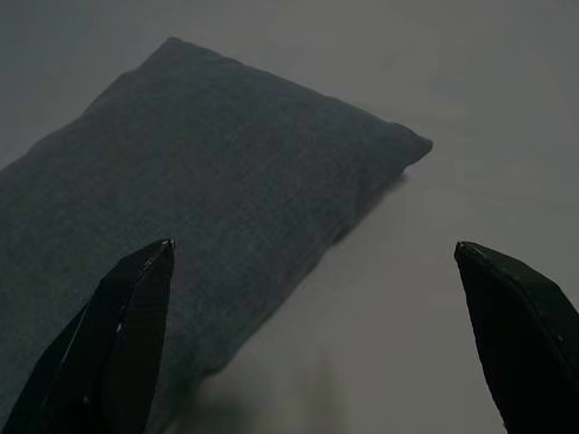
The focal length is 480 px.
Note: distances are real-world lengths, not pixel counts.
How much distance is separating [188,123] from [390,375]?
8.73 inches

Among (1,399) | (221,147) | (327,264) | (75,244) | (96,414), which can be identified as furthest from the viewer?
(327,264)

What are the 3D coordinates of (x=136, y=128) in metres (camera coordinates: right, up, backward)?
(-0.110, 0.063, -0.336)

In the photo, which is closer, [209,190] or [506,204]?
[209,190]

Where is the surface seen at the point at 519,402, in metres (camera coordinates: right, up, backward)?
(0.040, -0.032, -0.085)

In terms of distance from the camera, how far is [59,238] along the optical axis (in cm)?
27.2

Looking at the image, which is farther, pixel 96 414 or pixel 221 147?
pixel 221 147

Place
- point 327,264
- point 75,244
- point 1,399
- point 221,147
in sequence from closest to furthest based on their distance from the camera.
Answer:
point 1,399 → point 75,244 → point 221,147 → point 327,264

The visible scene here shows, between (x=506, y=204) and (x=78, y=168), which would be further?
(x=506, y=204)

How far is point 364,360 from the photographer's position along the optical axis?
13.18 inches

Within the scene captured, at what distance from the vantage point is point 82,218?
28.0 cm

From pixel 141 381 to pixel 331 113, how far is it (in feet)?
0.939

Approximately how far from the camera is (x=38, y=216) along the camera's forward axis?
0.943 feet

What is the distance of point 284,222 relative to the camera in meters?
0.292

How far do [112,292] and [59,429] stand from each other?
0.025m

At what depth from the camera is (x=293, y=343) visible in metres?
0.343

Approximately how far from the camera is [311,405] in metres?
0.319

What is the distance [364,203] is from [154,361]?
251mm

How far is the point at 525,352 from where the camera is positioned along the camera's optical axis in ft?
0.273

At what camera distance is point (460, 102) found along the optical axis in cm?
49.2

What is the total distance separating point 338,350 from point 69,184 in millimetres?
212

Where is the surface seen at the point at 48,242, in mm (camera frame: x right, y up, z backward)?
(-140, -15, -272)

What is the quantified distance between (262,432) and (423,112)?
0.335 meters
